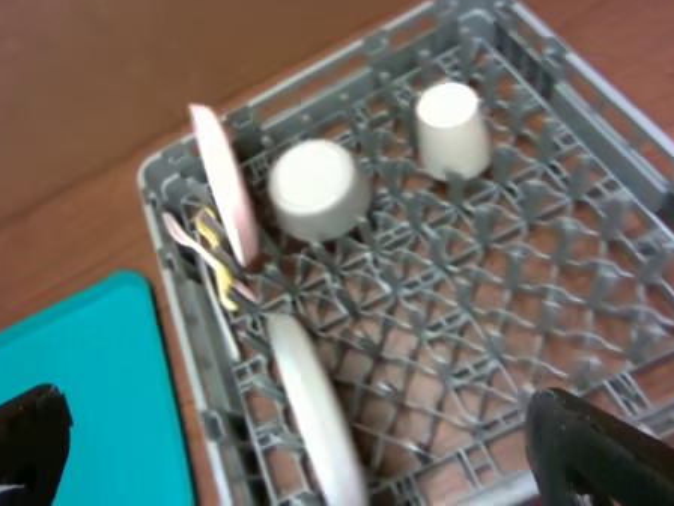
**Question:** If I'm the end effector, what's the offset to the white plate at pixel (319, 416) from my fingertips?
[A] right 0.6 inches; up 6.8 inches; forward 6.8 inches [B] right 0.6 inches; down 6.8 inches; forward 6.8 inches
**Answer:** [B]

